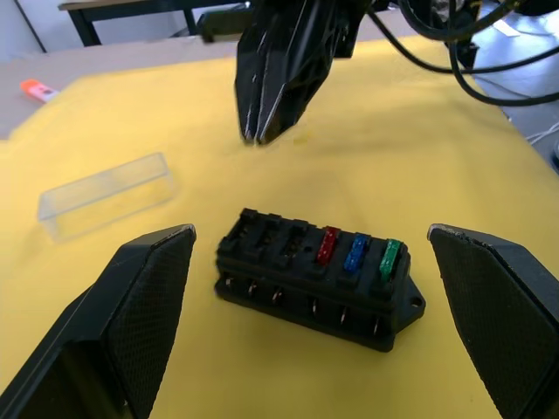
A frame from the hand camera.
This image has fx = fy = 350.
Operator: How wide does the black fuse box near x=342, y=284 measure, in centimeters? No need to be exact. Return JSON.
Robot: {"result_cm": 5}
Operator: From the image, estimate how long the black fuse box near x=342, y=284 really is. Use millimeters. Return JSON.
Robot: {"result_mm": 100}
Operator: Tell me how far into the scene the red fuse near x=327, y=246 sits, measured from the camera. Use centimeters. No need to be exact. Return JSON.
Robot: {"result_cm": 16}
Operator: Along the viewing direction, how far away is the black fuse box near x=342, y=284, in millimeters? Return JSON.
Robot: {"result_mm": 144}
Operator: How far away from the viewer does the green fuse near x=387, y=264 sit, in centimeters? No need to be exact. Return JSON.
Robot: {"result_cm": 14}
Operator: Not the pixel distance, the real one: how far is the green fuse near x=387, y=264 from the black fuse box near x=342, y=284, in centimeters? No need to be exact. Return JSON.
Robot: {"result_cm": 2}
